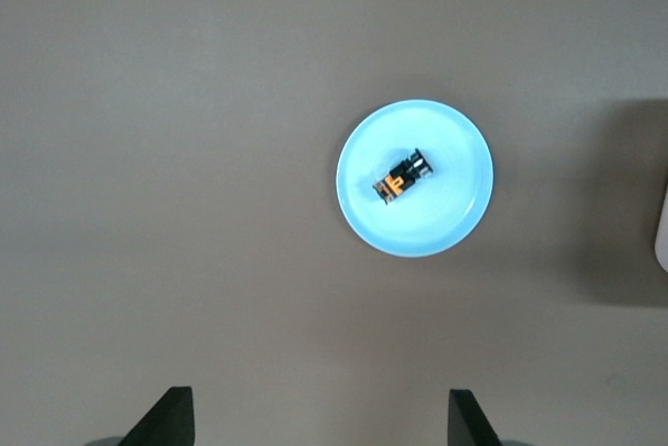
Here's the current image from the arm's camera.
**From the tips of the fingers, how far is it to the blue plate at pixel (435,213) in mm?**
409

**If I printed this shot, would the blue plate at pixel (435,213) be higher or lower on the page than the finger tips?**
higher

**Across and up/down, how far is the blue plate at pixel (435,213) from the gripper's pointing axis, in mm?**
right by 119, up by 73

